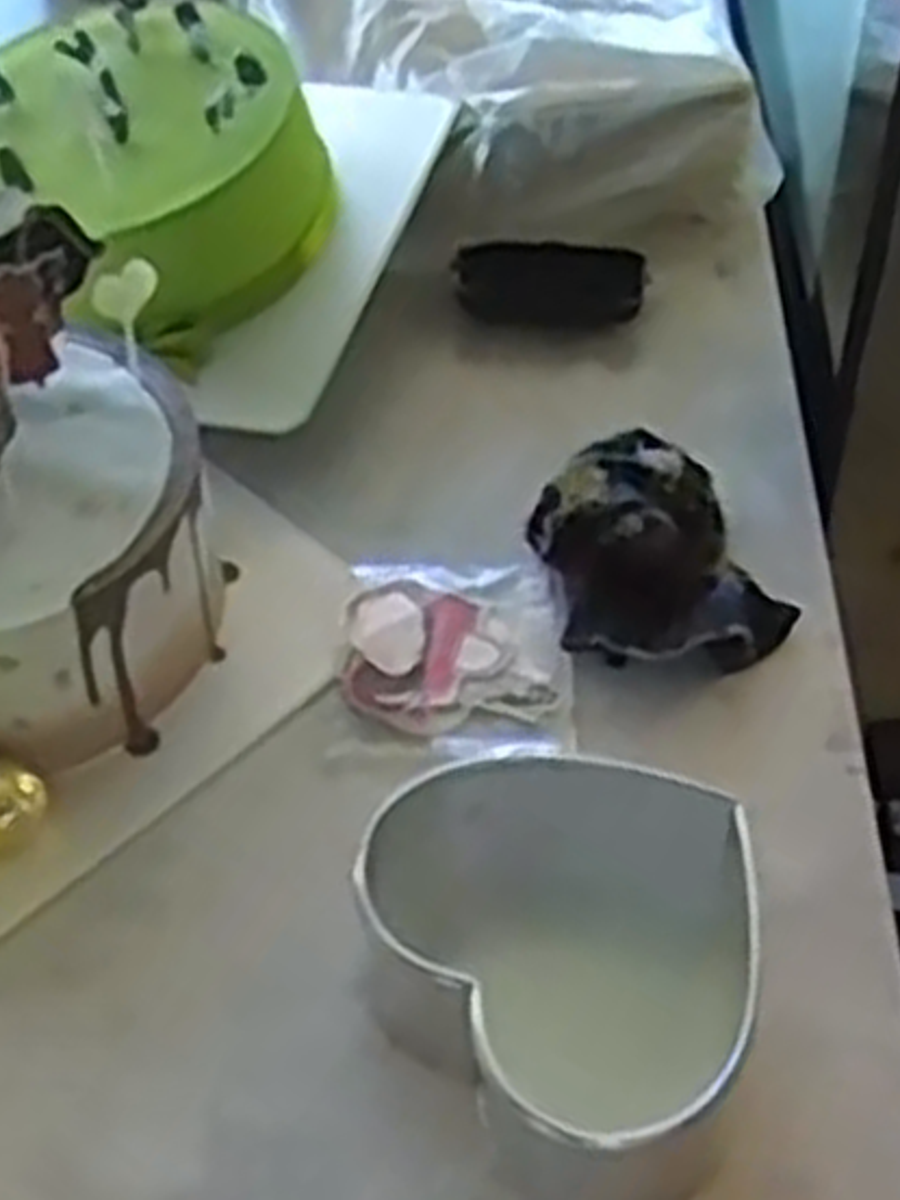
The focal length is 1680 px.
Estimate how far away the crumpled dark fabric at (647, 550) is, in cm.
82.4
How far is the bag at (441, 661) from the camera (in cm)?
78.7
